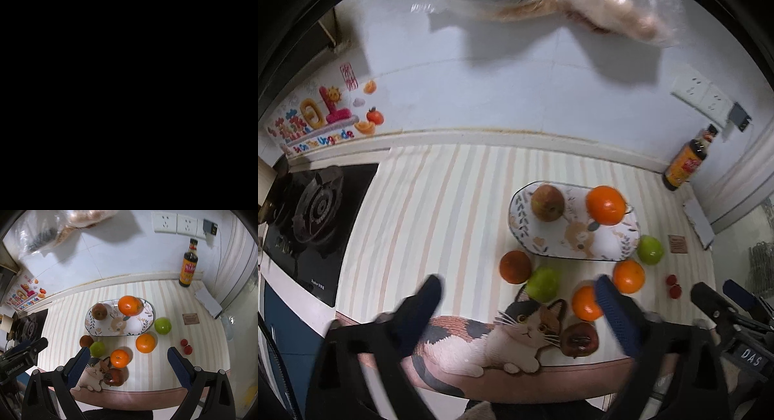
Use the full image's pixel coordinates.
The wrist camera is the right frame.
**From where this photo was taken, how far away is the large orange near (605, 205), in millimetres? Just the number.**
325

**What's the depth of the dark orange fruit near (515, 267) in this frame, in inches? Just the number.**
11.8

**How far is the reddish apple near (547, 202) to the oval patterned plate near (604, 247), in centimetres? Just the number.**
14.9

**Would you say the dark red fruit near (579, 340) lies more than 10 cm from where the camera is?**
Yep.

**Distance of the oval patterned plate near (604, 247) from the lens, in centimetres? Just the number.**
35.4

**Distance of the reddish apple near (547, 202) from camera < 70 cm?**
Yep.

